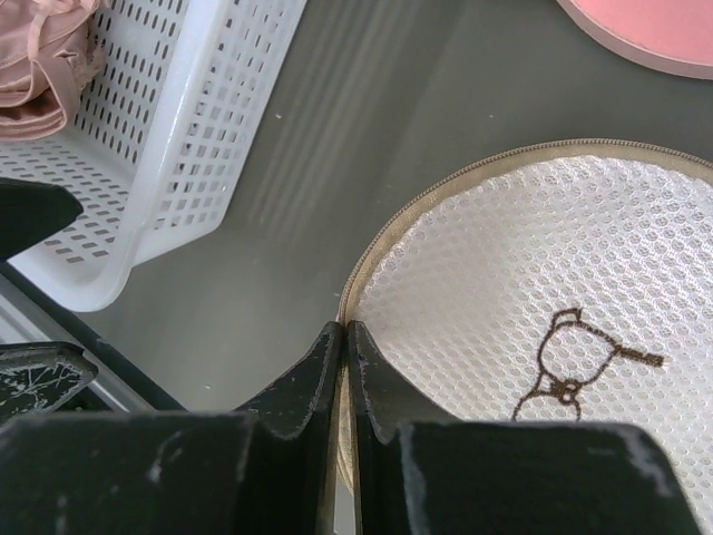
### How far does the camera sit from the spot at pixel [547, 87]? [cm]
21.2 cm

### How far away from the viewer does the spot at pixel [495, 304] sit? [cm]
14.6 cm

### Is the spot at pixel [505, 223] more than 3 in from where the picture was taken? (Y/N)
Y

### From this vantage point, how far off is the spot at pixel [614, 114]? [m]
0.201 m

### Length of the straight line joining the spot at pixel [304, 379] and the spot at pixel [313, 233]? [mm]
187 mm

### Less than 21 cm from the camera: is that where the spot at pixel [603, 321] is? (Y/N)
Y

